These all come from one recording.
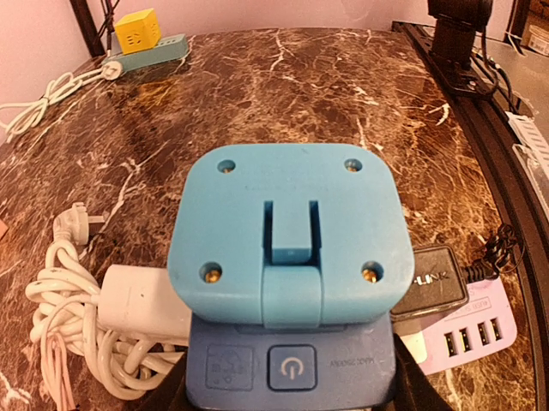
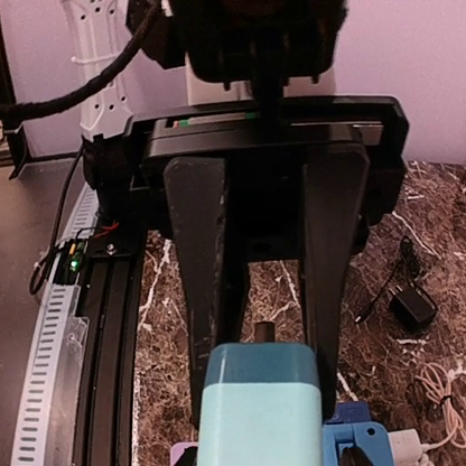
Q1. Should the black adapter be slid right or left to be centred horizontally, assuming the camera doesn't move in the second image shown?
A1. Left.

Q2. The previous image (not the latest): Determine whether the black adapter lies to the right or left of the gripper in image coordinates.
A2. Right.

